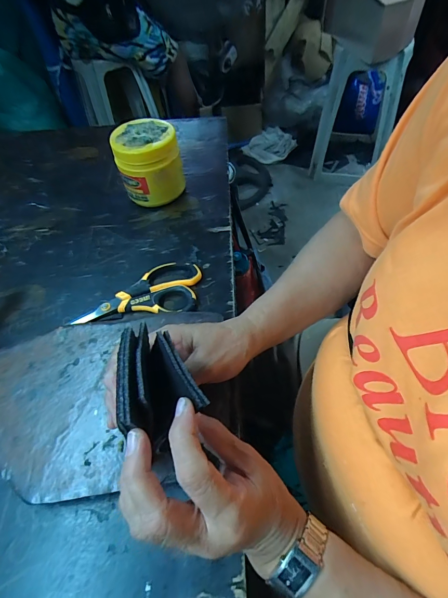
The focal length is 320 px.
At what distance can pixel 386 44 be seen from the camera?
41.53 inches

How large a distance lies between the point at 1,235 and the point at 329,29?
1.378m

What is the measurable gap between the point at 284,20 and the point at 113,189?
1441 millimetres

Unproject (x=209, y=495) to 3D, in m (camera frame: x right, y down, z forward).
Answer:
(-0.008, 0.111, 0.184)

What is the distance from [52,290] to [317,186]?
4.793ft

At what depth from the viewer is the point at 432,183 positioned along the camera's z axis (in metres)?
0.209

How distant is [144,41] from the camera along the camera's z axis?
137.0cm

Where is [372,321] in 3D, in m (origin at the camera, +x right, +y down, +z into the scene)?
(0.109, 0.016, 0.237)

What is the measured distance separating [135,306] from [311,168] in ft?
4.687

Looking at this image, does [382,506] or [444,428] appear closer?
[444,428]

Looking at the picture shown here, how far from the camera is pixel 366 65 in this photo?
115.7 cm

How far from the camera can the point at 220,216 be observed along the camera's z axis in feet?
1.576

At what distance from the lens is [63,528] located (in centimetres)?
27.5

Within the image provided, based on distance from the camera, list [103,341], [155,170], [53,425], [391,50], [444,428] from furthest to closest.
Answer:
1. [391,50]
2. [155,170]
3. [103,341]
4. [53,425]
5. [444,428]

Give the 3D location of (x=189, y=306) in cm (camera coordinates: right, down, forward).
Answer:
(-4.1, 0.9, 38.5)

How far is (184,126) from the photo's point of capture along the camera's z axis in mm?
634

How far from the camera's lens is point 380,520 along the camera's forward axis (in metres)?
0.240

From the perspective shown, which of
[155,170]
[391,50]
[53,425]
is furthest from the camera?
[391,50]

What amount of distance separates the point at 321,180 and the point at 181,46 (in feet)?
2.953

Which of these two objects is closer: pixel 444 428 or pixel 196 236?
pixel 444 428

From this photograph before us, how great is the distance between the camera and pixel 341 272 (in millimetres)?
343

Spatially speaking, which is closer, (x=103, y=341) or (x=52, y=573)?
(x=52, y=573)

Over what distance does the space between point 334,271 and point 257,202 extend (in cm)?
127.9
